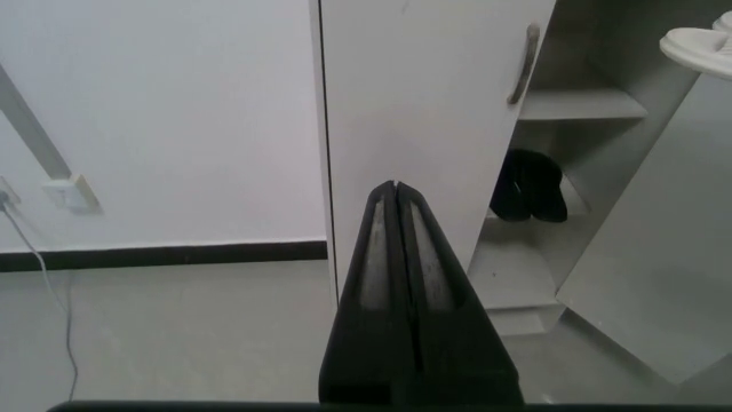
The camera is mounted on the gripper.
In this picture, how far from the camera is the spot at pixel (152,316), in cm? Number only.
89.9
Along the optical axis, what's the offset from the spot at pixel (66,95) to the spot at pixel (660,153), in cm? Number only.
-14.6
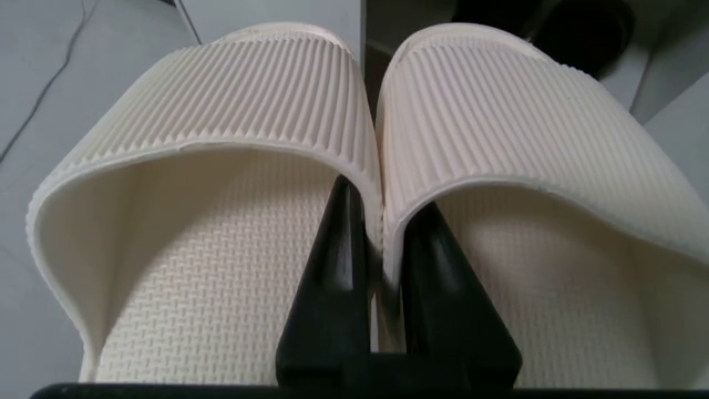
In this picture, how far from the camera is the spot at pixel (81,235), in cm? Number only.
17.7
